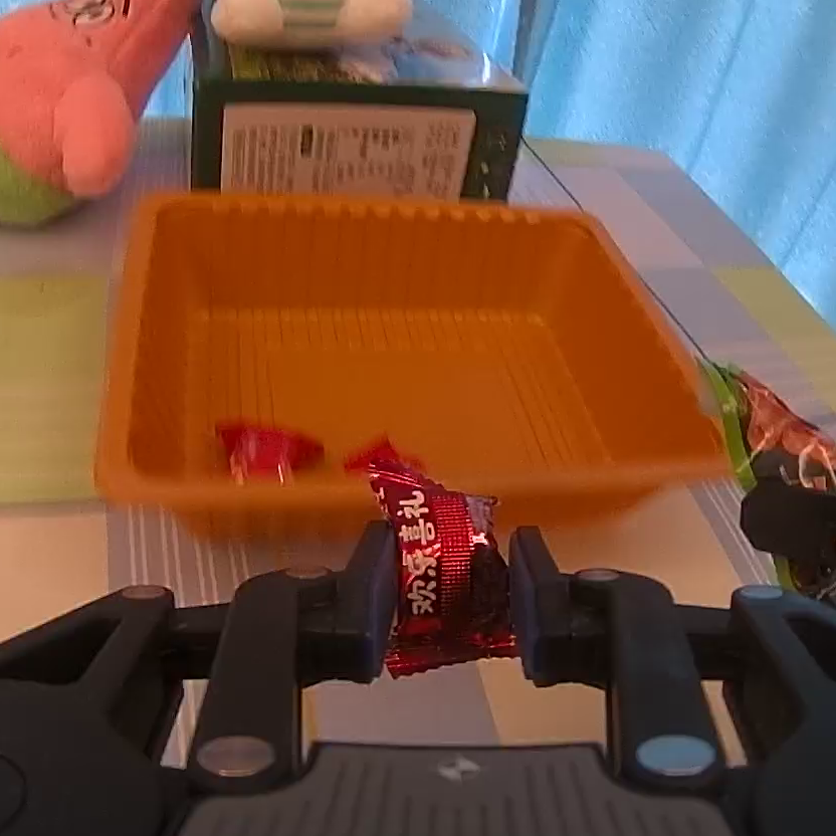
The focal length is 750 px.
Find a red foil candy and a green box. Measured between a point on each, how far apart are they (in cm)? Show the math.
Red foil candy: at (261, 451), depth ≈ 30.7 cm
Green box: at (412, 116), depth ≈ 42.7 cm
Offset in the image plane ≈ 19.0 cm
Depth offset = 42.7 − 30.7 = 12.0 cm
Total distance = √(offset in the image plane² + depth offset²) = √(19.0² + 12.0²) = 22.5 cm
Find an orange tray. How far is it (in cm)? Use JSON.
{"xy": [501, 343], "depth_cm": 44.2}
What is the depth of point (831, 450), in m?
0.194
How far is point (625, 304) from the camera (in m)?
0.403
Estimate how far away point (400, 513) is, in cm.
15.4
